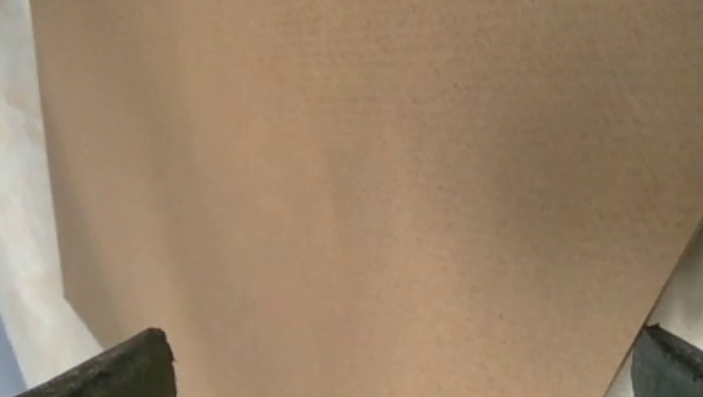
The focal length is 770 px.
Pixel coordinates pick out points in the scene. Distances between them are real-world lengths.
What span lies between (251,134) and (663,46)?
0.144m

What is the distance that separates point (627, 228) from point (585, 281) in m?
0.018

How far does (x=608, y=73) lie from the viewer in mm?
146

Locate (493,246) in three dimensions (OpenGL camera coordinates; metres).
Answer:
(0.035, -0.012, -0.183)

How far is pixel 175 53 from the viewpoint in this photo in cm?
27.0

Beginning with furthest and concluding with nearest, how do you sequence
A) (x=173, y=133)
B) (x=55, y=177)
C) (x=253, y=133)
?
(x=55, y=177), (x=173, y=133), (x=253, y=133)

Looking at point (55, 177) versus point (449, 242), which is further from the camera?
point (55, 177)

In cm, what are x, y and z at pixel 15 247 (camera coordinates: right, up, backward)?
(-21.7, -3.3, -51.5)

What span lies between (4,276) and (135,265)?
0.251m

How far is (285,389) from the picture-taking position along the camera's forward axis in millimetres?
287

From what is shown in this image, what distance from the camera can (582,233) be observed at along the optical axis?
0.531ft

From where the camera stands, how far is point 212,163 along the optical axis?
0.275m

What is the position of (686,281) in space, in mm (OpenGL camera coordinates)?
(67, -17, -147)

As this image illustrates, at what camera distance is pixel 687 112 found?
0.445 feet

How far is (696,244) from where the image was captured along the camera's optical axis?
5.62 inches

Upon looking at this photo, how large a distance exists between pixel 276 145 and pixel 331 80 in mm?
39

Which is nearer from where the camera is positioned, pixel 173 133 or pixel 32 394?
pixel 32 394

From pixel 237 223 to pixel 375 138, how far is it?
88 millimetres

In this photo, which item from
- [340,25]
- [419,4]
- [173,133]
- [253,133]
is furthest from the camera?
[173,133]

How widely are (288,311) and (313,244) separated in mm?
37

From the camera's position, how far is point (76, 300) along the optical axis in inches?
17.61

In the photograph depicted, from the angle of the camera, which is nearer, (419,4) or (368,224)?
(419,4)

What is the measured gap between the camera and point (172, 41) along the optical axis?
26.9cm
